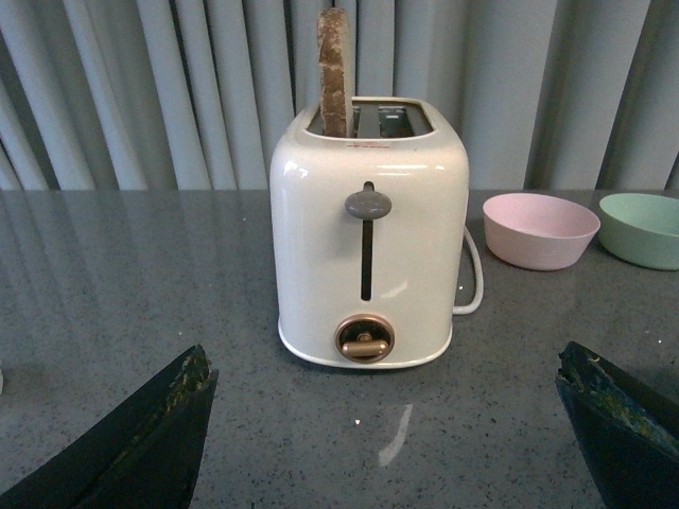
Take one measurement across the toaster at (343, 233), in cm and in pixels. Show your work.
True size ≈ 11.8 cm
Opposite edges: (273, 233), (463, 233)
Size in the image = 463 - 273 = 190 px
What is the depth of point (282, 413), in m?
0.277
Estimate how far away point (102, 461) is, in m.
0.064
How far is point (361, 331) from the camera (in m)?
0.274
